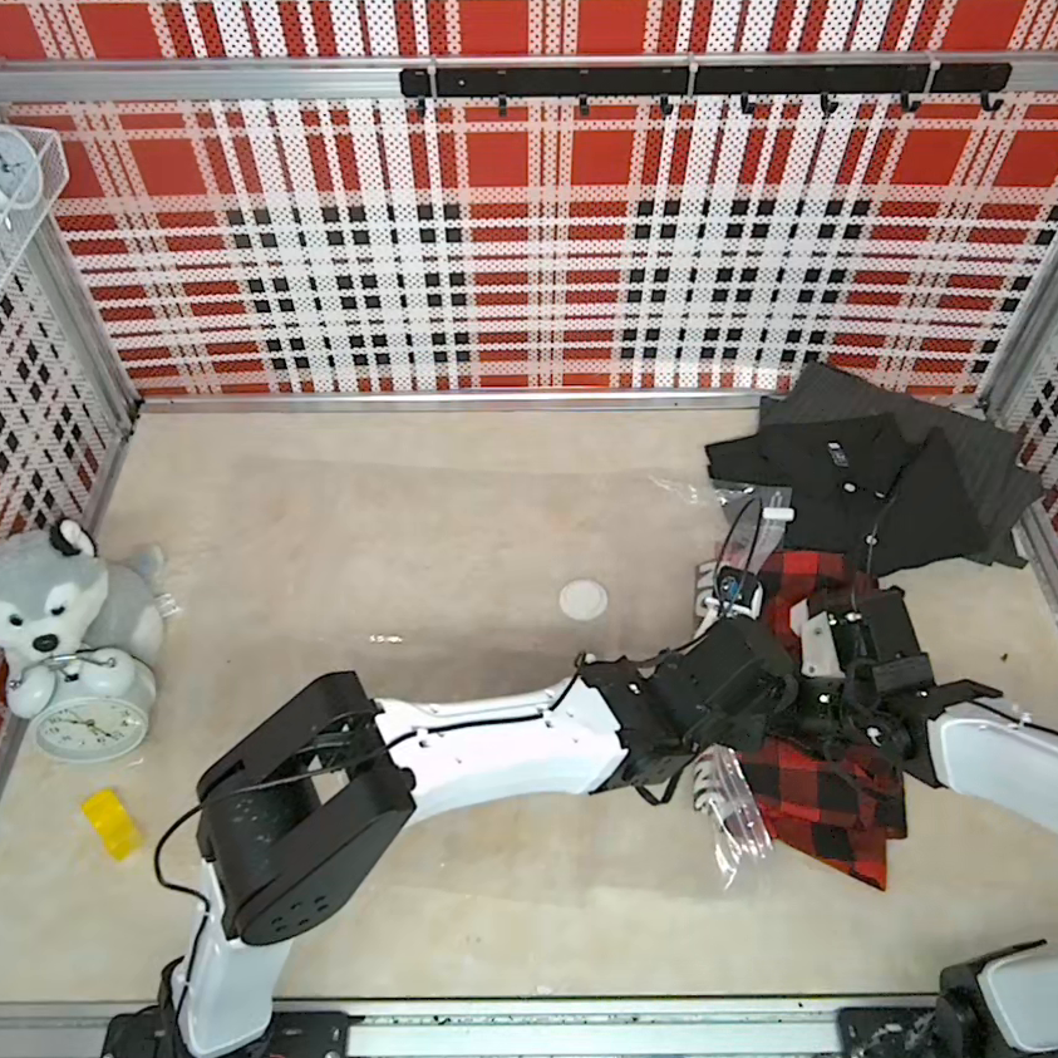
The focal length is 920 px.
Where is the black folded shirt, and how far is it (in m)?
(880, 477), 1.112 m
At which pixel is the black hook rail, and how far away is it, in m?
(908, 80), 0.899 m
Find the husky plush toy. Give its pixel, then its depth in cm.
(48, 594), 82.4 cm
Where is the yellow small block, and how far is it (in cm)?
(117, 830), 84.0 cm
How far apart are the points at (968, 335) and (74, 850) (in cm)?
119.8
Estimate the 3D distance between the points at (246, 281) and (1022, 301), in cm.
97.3
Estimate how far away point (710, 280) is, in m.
1.17
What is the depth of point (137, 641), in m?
0.96
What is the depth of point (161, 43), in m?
0.90
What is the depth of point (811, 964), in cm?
79.9
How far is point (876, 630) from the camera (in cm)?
72.3
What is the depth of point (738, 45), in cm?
91.7
